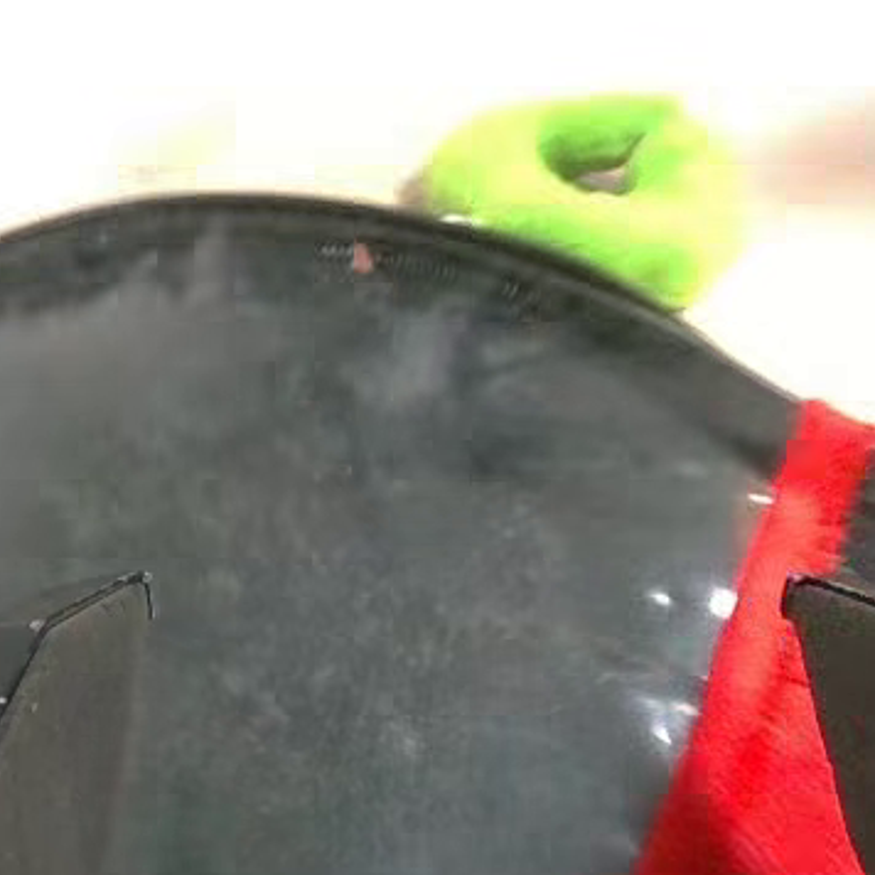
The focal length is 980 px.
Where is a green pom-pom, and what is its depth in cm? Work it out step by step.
Position in the image: (664, 234)
Edge pixels: (474, 123), (741, 230)
Span in pixels = sqrt((741 - 474)**2 + (230 - 123)**2) = 288 px
True span ~ 6.4 cm
Distance from the camera = focal length * true span / span in pixels = 980 * 6.4 / 288 = 21.8 cm
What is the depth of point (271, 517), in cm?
16.3
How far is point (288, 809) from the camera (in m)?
0.128
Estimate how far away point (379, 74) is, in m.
0.282
